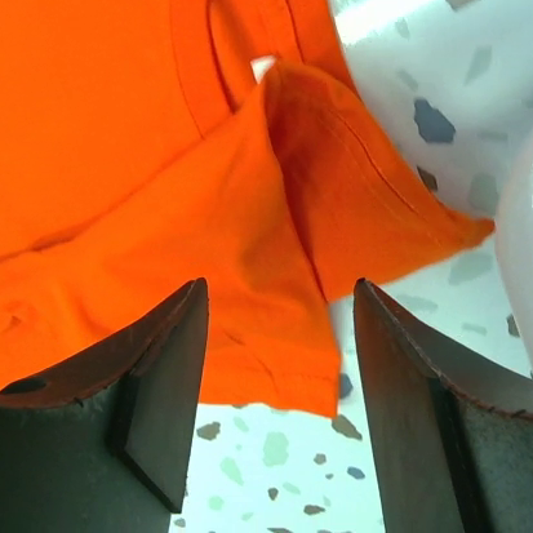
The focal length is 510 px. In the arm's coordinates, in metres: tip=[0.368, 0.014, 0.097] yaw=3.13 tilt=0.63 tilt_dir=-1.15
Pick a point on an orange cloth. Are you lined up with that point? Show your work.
Orange cloth: pixel (76, 151)
Where the gripper would land if it went straight down: (332, 221)
Offset right in the image ≈ -0.128 m
Offset up in the image ≈ 0.024 m
Image right, in the arm's axes = (cos(yaw), sin(yaw)) = (cos(3.13), sin(3.13)) = (-1.000, 0.012)
Image up, in the arm's axes = (-sin(yaw), cos(yaw)) = (-0.012, -1.000)
Move = offset right * image right + offset up * image up = -0.128 * (-1.000, 0.012) + 0.024 * (-0.012, -1.000) = (0.128, -0.026) m
Goal = tip + move = (0.368, 0.014) + (0.128, -0.026) = (0.496, -0.012) m
Distance to move = sqrt(0.128^2 + (-0.026)^2) = 0.131 m
Lined up (within 0.02 m)? 0.131 >= 0.02, so no
